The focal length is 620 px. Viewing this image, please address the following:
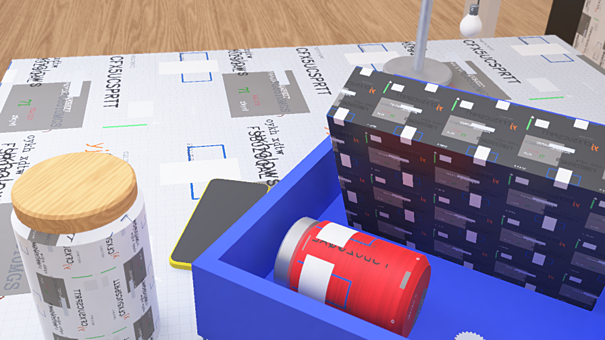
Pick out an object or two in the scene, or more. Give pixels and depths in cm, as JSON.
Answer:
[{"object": "bulb", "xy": [471, 22], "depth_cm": 77.9}, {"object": "jar", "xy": [354, 273], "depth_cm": 46.4}]

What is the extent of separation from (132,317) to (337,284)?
5.94 inches

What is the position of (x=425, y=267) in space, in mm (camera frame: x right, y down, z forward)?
(93, 74, 469)

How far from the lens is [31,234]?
0.39m

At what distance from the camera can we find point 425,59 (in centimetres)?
94.9

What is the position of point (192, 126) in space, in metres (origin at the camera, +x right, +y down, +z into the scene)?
(-0.138, -0.055, 0.780)

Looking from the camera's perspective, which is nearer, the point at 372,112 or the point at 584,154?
the point at 584,154

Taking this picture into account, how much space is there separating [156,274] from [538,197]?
32.6 centimetres

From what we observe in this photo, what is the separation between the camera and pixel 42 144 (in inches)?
28.87

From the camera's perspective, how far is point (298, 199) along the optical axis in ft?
1.85

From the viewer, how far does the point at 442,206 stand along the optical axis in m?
0.51

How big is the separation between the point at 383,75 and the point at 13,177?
426 mm

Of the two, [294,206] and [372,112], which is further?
[294,206]

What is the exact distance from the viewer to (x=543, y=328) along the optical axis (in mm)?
509

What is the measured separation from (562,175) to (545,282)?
0.14 meters

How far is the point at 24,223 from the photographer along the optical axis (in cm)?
39.0

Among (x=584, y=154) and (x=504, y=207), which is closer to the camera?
(x=584, y=154)

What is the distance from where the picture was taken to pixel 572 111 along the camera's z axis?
84.7cm
